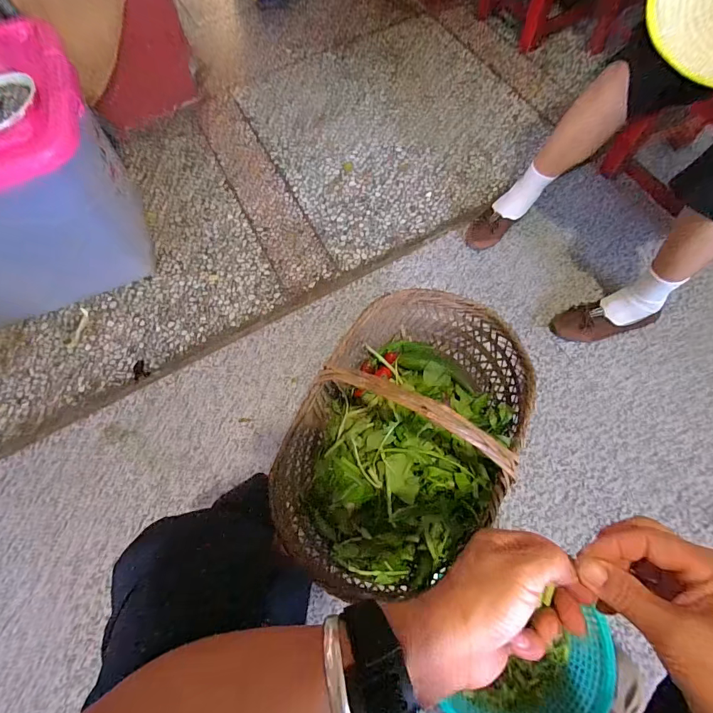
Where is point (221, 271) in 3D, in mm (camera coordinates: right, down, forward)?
(-352, -221, 1014)

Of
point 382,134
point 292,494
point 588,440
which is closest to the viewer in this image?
point 292,494

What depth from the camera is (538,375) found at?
2.822ft

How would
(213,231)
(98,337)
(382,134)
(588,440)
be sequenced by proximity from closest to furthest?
(588,440)
(98,337)
(213,231)
(382,134)

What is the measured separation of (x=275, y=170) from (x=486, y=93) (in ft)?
2.34

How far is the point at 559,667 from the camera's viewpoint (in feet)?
2.07

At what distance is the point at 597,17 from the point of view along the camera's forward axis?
1132 mm

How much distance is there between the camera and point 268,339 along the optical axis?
93.2 cm

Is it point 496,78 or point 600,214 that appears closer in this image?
point 600,214

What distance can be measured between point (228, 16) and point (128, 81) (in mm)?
588

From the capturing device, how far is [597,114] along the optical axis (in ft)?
2.33

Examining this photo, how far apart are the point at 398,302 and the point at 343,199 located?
520mm

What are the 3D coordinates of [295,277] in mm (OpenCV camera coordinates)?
(-156, -204, 1004)

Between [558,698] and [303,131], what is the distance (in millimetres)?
1449

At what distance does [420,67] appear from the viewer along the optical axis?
129.4cm

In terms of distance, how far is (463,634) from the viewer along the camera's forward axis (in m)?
0.24

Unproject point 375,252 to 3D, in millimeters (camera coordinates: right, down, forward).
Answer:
(50, -272, 1020)

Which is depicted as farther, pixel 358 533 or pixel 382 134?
pixel 382 134

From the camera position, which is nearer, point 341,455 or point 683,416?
point 341,455

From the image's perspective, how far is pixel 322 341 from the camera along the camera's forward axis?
919 mm

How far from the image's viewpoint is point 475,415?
753mm

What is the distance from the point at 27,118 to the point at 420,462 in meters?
0.91

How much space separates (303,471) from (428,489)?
0.23 metres
